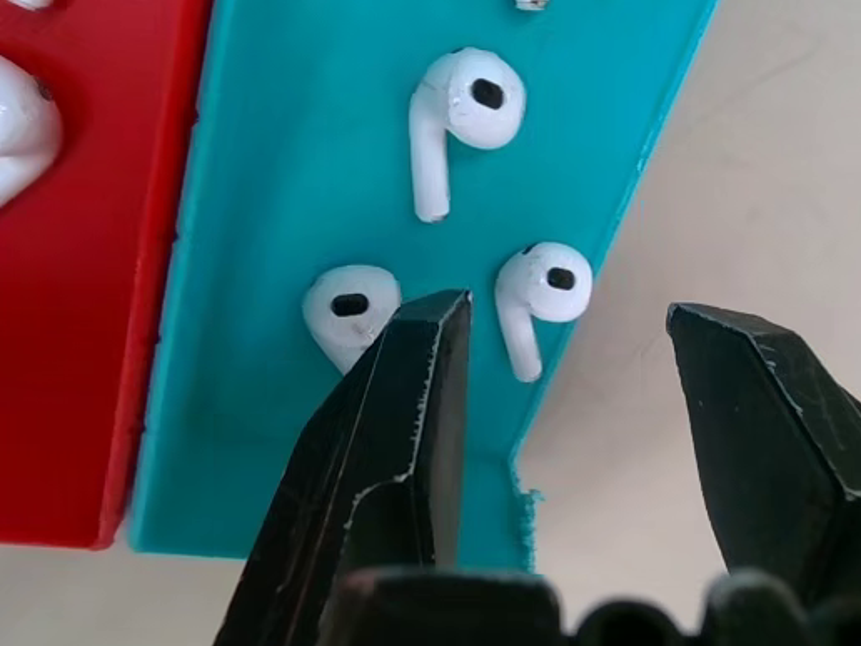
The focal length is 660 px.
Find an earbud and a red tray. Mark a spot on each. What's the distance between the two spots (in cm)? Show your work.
Earbud: at (469, 95), depth ≈ 11.1 cm
Red tray: at (105, 80), depth ≈ 10.1 cm
Difference in the image plane ≈ 5.6 cm
Depth difference = 11.1 − 10.1 = 1.0 cm
Total distance = √(difference in the image plane² + depth difference²) = √(5.6² + 1.0²) = 5.7 cm
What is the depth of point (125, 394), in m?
0.114
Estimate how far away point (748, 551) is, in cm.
7.7
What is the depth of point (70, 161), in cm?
10.4
